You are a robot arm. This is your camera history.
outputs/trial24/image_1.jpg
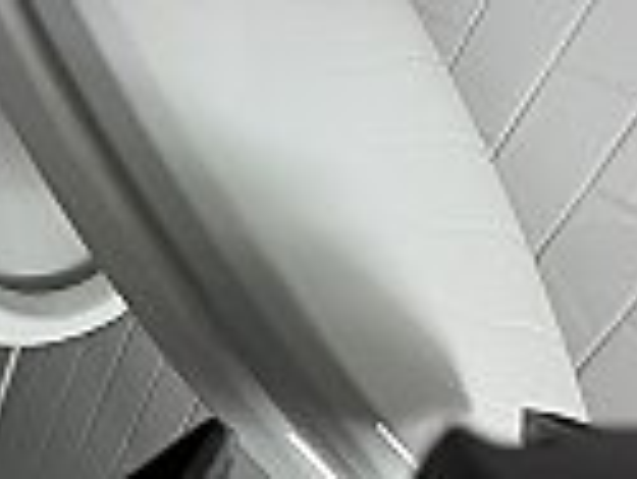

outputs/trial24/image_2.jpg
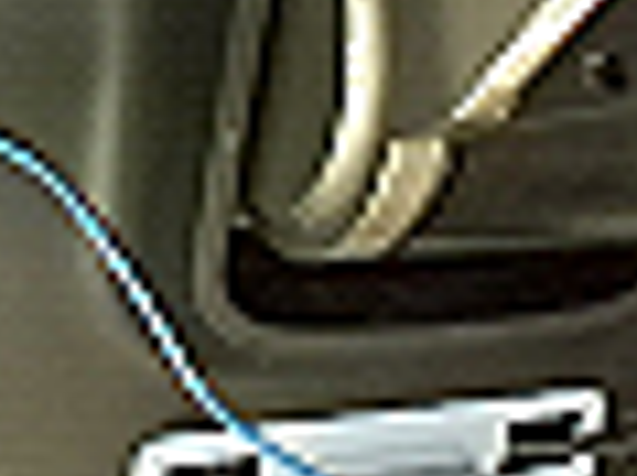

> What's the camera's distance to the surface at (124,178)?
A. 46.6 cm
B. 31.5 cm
B. 31.5 cm
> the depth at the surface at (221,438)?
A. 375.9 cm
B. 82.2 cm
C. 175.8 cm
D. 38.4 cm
D. 38.4 cm
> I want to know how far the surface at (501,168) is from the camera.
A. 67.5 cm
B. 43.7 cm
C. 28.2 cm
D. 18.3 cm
C. 28.2 cm
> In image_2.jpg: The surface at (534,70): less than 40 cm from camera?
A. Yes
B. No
A. Yes
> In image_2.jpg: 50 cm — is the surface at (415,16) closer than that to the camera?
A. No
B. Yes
B. Yes
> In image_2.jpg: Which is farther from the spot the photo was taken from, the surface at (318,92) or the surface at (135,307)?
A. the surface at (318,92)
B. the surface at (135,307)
B. the surface at (135,307)
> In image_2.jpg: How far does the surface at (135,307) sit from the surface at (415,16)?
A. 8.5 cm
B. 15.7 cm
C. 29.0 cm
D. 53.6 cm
B. 15.7 cm
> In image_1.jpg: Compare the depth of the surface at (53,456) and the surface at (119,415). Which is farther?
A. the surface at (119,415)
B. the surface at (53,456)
B. the surface at (53,456)
